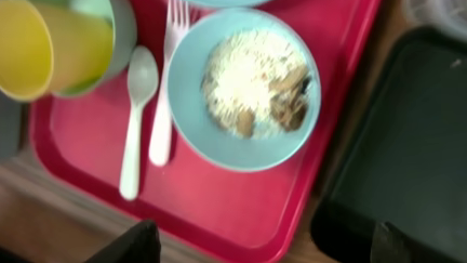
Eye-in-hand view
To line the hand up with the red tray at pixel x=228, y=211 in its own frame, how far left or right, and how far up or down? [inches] In the gripper's own frame, pointing the fingers straight at the red tray at pixel x=228, y=211 calls for a shift of 1.4 inches to the left and 6.2 inches down.
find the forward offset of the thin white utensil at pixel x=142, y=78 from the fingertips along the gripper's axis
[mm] Still 232 millimetres.
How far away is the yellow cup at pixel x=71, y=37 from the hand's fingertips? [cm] Roughly 24.3 centimetres.
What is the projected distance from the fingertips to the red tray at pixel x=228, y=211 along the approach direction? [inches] That'd be 7.6 inches.
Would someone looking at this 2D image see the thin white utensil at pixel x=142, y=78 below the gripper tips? No.
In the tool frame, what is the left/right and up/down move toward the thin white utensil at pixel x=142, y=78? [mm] Shift 115 millimetres to the left and 38 millimetres down.
